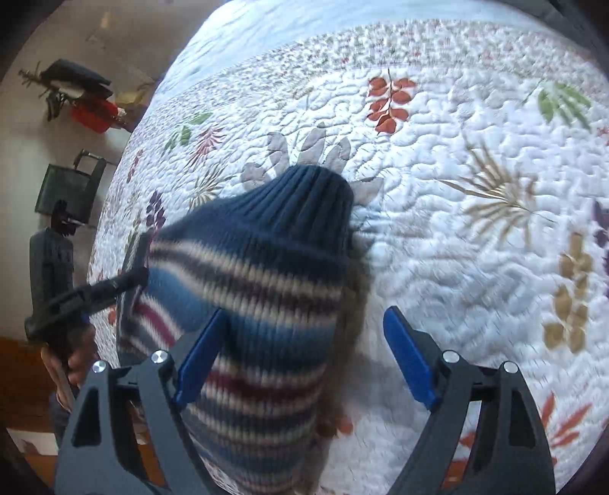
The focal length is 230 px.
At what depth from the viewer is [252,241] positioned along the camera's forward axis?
0.123 meters

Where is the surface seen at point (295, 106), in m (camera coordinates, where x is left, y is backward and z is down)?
(0.013, -0.231, -0.166)

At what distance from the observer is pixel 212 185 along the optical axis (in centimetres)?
25.7

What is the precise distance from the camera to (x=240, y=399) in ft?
0.360

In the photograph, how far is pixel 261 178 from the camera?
0.219m

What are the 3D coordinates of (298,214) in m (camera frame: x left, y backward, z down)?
(0.005, -0.136, -0.021)

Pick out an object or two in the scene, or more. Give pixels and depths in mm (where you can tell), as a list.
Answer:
- garment [263,274]: 119 mm
- chair [69,187]

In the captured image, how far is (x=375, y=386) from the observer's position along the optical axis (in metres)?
0.146

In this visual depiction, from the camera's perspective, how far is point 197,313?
121 mm

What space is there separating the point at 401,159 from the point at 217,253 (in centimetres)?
14.8

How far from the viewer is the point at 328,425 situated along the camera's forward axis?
154 millimetres

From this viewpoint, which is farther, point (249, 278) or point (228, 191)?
point (228, 191)

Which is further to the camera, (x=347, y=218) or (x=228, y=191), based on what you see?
(x=228, y=191)

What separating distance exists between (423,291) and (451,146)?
4.75 inches

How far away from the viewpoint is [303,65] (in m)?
0.252

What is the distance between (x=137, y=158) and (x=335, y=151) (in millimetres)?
569

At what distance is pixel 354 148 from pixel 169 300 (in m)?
0.185
